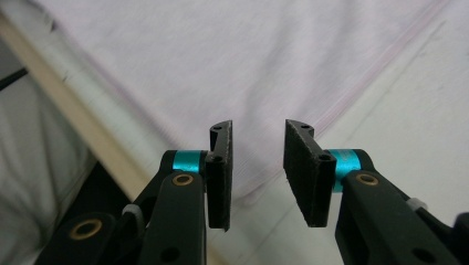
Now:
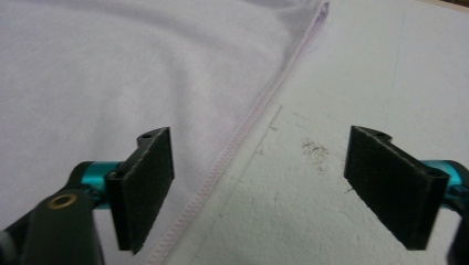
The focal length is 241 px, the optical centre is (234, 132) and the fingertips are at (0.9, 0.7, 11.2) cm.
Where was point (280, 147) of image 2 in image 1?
[443, 51]
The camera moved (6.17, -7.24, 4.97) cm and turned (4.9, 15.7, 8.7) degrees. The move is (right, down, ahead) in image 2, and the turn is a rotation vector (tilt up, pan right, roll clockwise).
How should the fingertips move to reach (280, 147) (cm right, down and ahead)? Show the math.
Same point in image 1: (443, 51)
Lens distortion: small
Without the rotation = (443, 51) rotated by (-4.9, -15.7, -8.7) degrees = (334, 64)
Parallax in y = 64 − 147 = -83 px
Pixels from centre = 64 − 132 = -68 px
Depth = (focal length × move down − pixels from centre × move ahead) / parallax = (241 × (-7.24) − (-68) × 4.97) / (-83) = (-1744.84 − (-337.96)) / (-83) = -1406.88 / (-83) = 17.0 cm
Right of the camera = (x − centre x) × depth / focal length = (280 − 234) × 17.0 / 241 = 3.2 cm
Down from the camera = (y − centre y) × depth / focal length = (147 − 132) × 17.0 / 241 = 1.1 cm
From the fingertips = (right, down, depth) − fingertips = (3.2, 1.1, 17.0) − (0.9, 0.7, 11.2) = (2.3, 0.4, 5.8) cm
Would closing now pinch that exact spot? no
